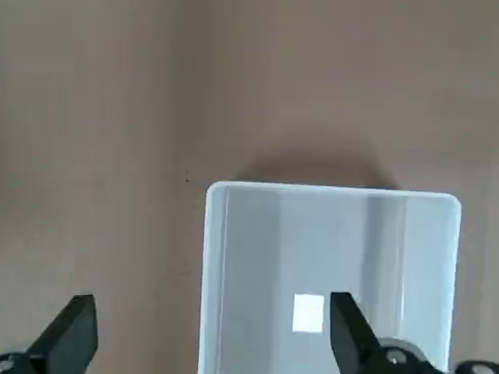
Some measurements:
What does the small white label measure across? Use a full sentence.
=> To fit around the small white label, the fingers should spread 1.4 inches.
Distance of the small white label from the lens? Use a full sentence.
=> In camera coordinates, the small white label has a depth of 18.6 inches.
